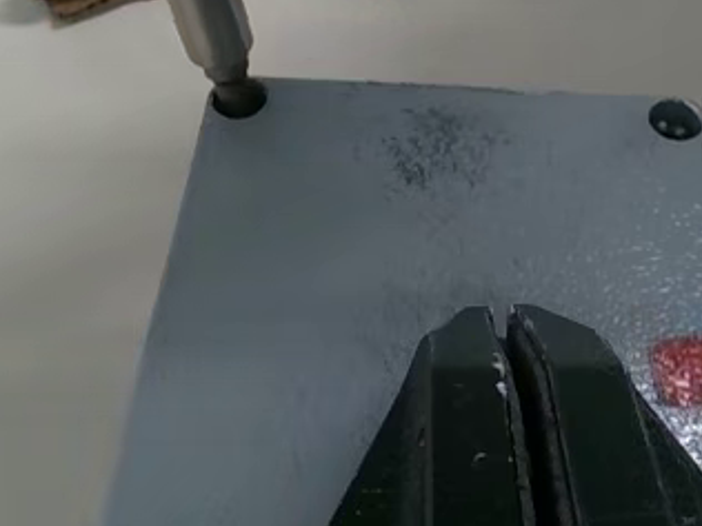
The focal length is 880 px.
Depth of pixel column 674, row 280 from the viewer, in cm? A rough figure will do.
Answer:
10 cm
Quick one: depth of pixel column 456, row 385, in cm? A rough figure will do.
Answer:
8 cm
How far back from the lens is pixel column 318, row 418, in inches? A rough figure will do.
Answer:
4 in
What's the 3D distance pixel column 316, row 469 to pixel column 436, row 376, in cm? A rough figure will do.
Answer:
2 cm
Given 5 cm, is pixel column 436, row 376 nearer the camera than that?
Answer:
no
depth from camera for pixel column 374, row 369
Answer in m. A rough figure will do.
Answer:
0.10 m
